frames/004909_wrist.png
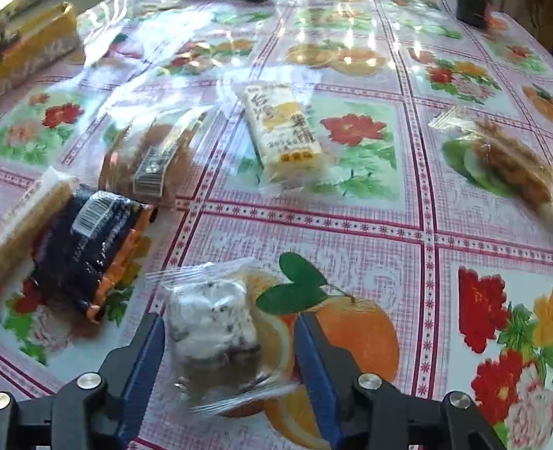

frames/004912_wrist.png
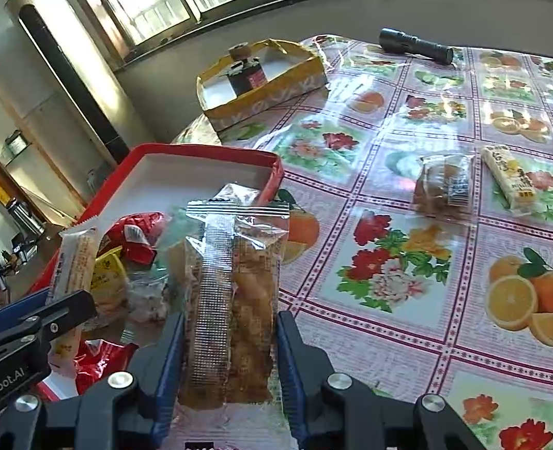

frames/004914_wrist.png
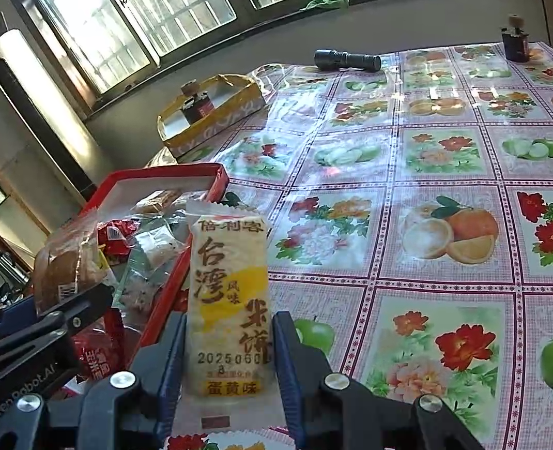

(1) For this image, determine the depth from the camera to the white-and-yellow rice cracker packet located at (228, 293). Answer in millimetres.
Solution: roughly 115mm
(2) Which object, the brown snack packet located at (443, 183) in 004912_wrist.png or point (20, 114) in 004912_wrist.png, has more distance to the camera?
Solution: point (20, 114) in 004912_wrist.png
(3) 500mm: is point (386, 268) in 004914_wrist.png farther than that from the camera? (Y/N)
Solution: N
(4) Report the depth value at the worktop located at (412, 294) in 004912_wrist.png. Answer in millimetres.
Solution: roughly 218mm
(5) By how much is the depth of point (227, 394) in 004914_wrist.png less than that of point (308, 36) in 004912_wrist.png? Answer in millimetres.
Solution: 1125mm
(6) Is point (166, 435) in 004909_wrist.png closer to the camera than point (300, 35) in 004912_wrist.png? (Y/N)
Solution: Y
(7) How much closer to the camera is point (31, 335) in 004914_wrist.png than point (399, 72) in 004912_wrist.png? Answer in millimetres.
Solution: 356mm
